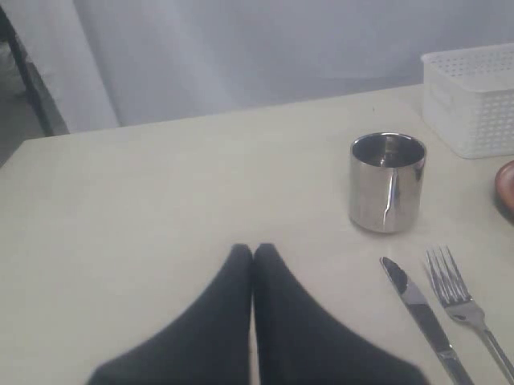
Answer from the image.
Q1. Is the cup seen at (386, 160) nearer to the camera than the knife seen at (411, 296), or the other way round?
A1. the knife

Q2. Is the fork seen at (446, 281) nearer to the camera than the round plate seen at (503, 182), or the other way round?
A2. the fork

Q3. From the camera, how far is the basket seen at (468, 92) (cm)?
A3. 42.3 cm

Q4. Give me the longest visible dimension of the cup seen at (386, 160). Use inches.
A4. 3.7 in

